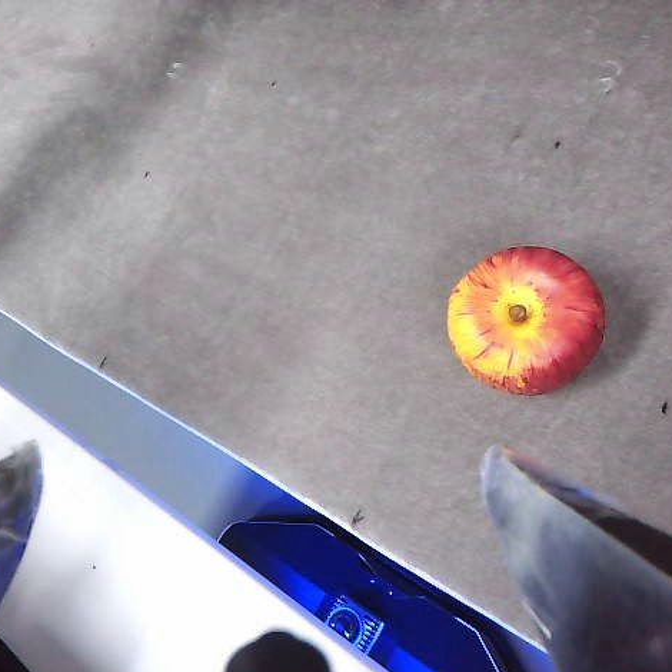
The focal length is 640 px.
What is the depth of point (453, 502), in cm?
34.0
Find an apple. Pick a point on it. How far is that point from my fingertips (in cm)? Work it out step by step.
Where the fingertips would meet: pixel (266, 465), depth ~ 13.4 cm
Apple: pixel (528, 310), depth ~ 29.8 cm
Ahead = object depth - fingertip depth = 29.8 - 13.4 = 16.4 cm
Right of the fingertips ~ 12.0 cm
Down from the fingertips ~ -4.0 cm
Total distance = sqrt(ahead**2 + right**2 + down**2) = sqrt(16.4**2 + 12.0**2 + (-4.0)**2) = 20.7 cm
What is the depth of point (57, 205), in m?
0.555
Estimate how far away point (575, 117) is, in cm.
38.7
